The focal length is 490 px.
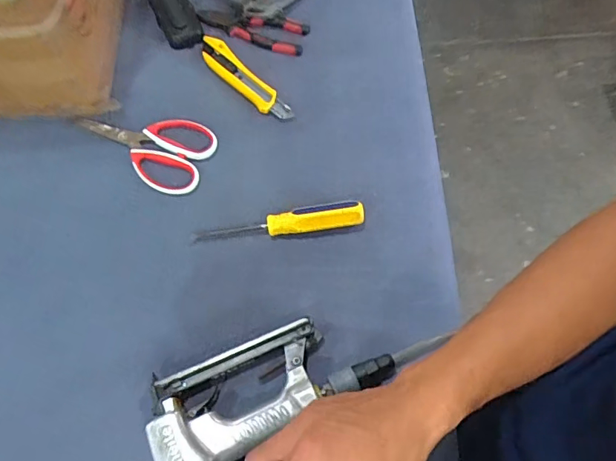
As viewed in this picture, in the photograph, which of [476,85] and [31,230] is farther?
[476,85]

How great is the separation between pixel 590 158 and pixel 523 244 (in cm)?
36.1

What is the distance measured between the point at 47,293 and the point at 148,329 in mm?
127

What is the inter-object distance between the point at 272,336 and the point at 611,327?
311mm

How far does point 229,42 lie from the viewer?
2.252 ft

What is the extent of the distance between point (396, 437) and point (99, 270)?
40.0cm

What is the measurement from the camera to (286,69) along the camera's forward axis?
67.3 cm

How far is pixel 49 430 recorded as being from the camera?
0.501 meters

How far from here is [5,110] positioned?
0.613 meters

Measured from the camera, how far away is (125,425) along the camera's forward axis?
50.9 cm

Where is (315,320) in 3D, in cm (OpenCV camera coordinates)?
(0.9, 10.0, 54.9)

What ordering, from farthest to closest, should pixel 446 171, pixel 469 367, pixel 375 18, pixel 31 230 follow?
pixel 446 171, pixel 375 18, pixel 31 230, pixel 469 367

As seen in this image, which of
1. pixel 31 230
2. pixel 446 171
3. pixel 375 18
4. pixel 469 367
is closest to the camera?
pixel 469 367

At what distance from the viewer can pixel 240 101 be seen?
651mm

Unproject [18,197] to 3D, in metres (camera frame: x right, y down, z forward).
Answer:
(-0.341, -0.039, 0.582)

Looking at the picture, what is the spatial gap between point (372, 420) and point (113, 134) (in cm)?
49.4

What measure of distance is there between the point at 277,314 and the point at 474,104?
120.2 cm

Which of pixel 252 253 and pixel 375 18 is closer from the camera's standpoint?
pixel 252 253

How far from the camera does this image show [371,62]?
0.693 m

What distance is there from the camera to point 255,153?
614mm

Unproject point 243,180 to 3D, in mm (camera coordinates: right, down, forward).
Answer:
(-79, -61, 601)

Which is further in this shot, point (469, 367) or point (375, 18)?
point (375, 18)

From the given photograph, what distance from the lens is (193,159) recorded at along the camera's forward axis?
0.614m
